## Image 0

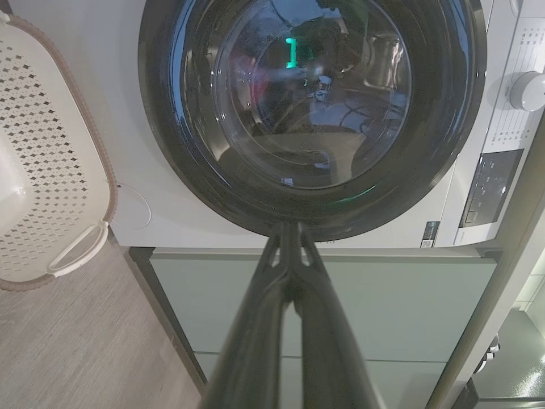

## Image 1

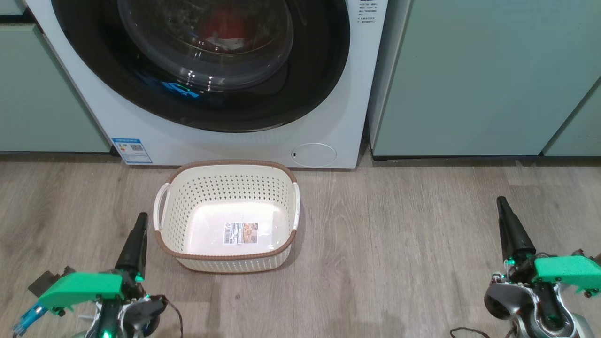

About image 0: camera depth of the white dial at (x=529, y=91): 35.7 cm.
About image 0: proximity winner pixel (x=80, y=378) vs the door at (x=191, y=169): The door at (x=191, y=169).
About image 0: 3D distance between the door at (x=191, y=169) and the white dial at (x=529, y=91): 52.8 cm.
